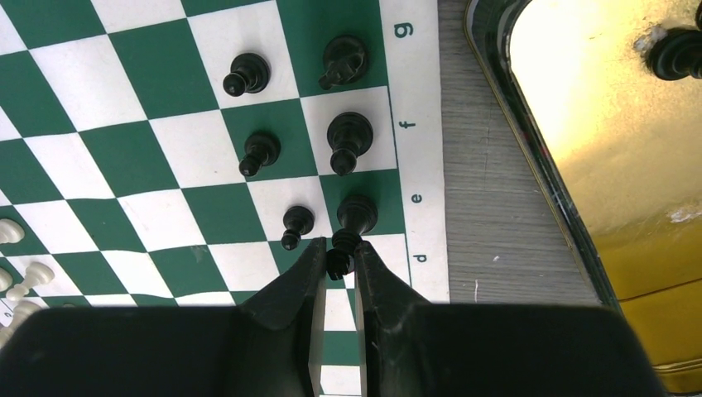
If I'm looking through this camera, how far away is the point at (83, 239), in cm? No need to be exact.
~21cm
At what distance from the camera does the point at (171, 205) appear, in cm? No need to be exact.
~19cm
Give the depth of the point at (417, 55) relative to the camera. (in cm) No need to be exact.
~13cm
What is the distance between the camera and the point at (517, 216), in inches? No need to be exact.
~7in
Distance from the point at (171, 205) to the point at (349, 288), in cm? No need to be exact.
~11cm
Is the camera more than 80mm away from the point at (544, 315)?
No
